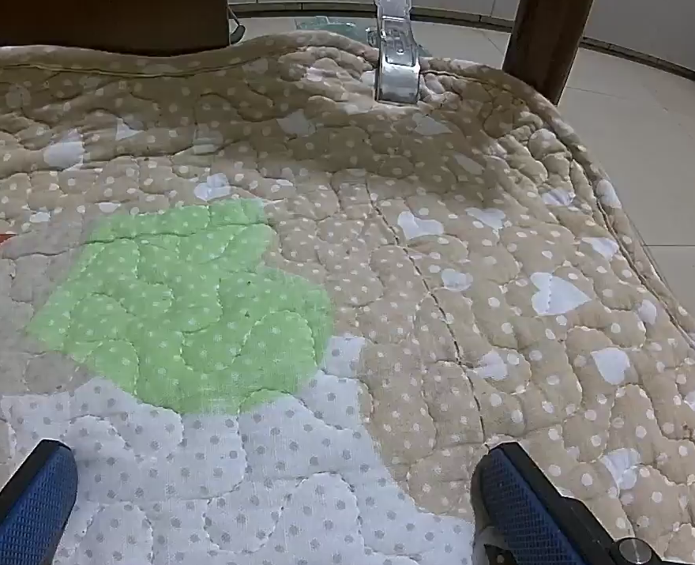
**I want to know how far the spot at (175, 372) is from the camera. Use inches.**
4.6in

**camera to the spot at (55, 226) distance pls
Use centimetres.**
14.9cm

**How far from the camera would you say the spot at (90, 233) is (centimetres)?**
14.8cm

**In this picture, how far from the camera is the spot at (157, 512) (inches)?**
3.7in

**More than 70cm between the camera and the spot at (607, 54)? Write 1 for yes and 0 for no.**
1

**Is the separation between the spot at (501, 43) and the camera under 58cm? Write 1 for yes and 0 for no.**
0

